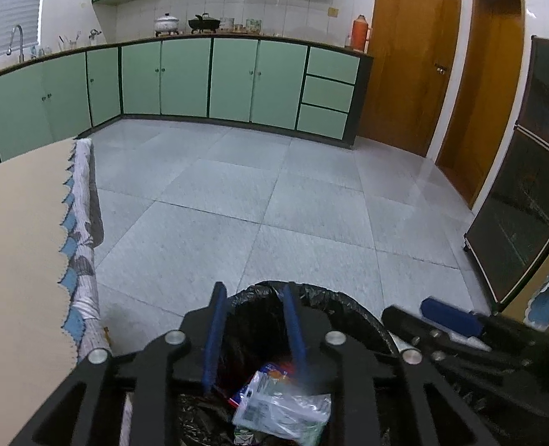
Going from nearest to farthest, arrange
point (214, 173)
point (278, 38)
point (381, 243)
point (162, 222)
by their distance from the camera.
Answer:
point (162, 222) → point (381, 243) → point (214, 173) → point (278, 38)

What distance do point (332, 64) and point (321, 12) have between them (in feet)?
2.574

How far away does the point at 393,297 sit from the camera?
0.818m

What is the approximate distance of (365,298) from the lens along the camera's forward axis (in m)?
0.801

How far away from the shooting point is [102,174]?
118.7cm

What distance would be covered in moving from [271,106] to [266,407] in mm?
1925

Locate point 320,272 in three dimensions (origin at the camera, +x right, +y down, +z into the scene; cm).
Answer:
(16.1, 17.0, 87.1)

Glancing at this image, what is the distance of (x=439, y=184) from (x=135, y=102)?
2771 mm

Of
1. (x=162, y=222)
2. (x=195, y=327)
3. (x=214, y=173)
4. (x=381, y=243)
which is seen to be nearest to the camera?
(x=195, y=327)

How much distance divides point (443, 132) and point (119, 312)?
2882 millimetres

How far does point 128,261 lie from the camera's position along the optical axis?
2.516 feet

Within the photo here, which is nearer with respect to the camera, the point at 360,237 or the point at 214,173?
the point at 360,237

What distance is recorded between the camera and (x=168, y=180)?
1.200 metres

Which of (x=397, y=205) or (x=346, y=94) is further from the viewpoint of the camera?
(x=346, y=94)

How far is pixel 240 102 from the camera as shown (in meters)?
1.862

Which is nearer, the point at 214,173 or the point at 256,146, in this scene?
the point at 214,173

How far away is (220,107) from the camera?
1.910 metres

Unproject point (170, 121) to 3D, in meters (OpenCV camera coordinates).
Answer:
(-0.903, -0.911, 2.016)

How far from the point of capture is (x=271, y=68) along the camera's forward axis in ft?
5.460

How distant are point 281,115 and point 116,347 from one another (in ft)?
6.078

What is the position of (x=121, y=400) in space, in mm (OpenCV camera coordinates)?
(-48, 57, 56)

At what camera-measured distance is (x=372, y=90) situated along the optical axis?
210.8 centimetres

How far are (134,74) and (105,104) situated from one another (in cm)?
37.5
